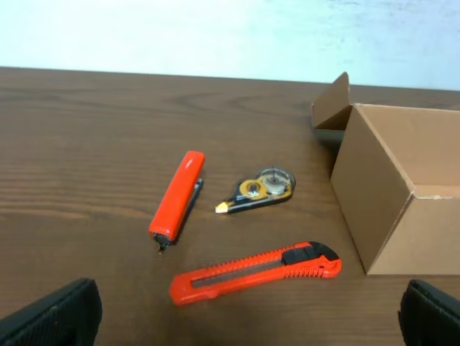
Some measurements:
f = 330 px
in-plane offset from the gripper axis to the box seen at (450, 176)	245 millimetres to the right, then 94 millimetres down
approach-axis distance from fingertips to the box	286 millimetres
